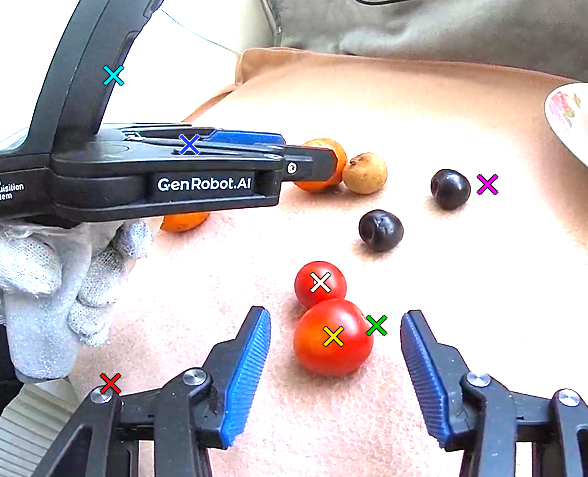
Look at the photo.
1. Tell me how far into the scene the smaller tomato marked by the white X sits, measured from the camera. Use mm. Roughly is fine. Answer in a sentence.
I'd say 143 mm.
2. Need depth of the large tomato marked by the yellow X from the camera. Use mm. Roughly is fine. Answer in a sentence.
Its depth is about 118 mm.
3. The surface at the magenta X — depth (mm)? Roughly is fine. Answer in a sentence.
The surface at the magenta X sits about 175 mm away.
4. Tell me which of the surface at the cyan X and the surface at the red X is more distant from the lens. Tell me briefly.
The surface at the red X, I'd say.
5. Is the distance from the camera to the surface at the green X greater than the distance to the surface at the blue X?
yes
